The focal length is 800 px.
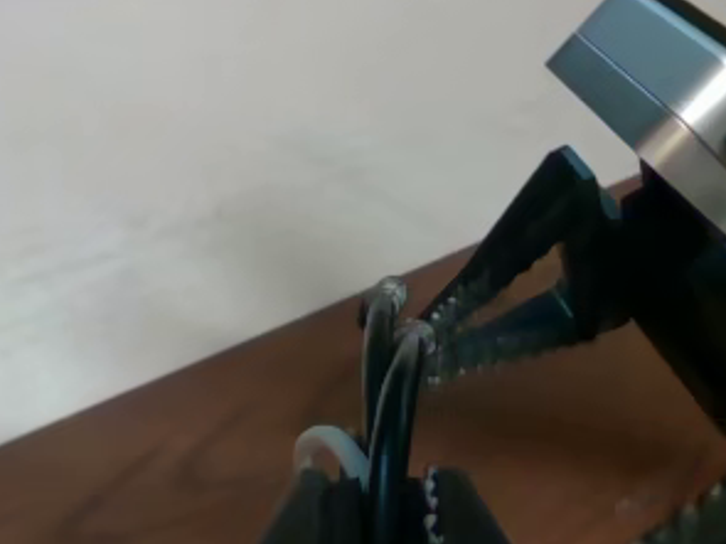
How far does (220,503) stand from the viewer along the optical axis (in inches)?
23.58

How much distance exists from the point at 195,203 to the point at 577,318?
412 millimetres

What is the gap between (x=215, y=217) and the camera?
62.7 centimetres

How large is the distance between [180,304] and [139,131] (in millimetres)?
163

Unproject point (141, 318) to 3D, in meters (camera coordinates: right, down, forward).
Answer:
(-0.175, 0.036, 0.642)

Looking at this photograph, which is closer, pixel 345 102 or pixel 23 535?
pixel 23 535

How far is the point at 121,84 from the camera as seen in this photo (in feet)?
1.71

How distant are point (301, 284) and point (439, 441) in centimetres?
18.8

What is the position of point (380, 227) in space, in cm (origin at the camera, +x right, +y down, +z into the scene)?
(1.6, -4.2, 74.4)

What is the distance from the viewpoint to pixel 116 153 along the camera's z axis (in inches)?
21.60

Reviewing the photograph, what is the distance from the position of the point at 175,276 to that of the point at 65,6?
0.763ft

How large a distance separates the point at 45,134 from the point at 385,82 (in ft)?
0.88

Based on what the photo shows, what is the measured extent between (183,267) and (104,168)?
11.6cm

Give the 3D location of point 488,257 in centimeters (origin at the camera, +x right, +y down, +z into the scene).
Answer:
(3.6, -0.4, 22.6)

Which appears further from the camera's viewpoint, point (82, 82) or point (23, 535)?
point (23, 535)

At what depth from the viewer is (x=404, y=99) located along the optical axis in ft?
2.20

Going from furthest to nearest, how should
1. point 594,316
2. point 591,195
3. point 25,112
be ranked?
point 25,112
point 594,316
point 591,195

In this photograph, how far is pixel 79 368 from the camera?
0.63 meters

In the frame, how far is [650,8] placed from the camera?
0.16 m

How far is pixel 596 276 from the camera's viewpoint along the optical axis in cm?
23.7

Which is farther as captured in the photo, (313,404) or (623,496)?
(313,404)

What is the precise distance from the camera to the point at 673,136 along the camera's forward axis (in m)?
0.15

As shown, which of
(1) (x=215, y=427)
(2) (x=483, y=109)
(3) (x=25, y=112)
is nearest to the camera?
(3) (x=25, y=112)
